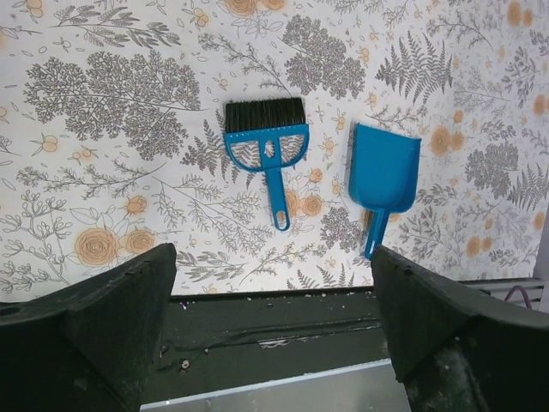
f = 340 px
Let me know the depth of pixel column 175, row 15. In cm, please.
Somewhere near 33.3 centimetres.

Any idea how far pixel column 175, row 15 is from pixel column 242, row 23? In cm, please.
It's about 7.2 centimetres.

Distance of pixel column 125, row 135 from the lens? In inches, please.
It's about 13.0 inches away.

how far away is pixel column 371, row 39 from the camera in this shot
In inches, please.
Depth: 17.4 inches.

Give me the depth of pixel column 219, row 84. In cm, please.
The depth is 36.3 centimetres.

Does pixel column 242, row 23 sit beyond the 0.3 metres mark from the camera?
yes

